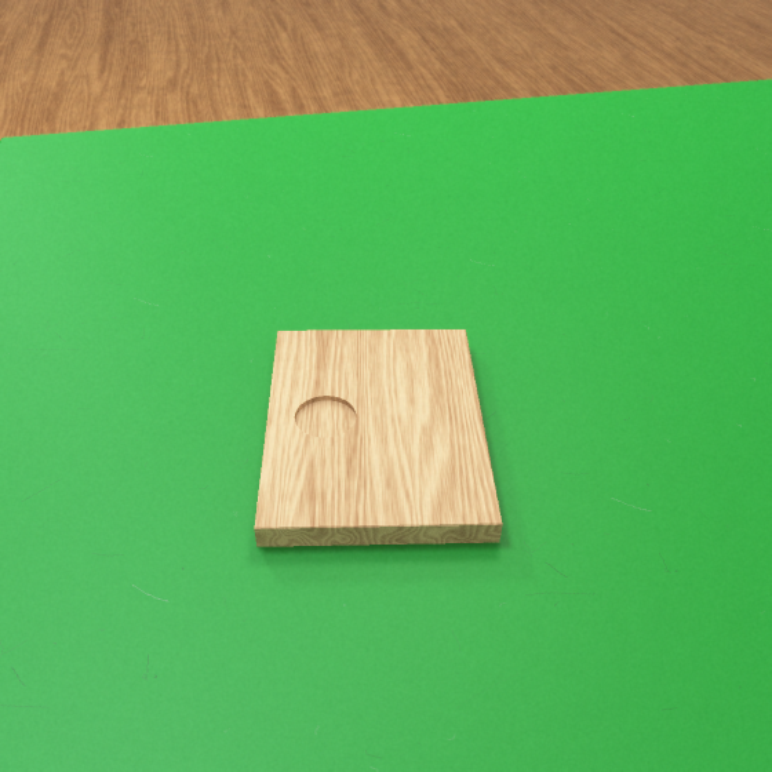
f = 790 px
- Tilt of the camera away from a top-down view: 50 deg
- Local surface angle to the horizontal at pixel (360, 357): 0 deg
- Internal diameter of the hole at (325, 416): 29 mm
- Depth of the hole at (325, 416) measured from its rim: 3 mm
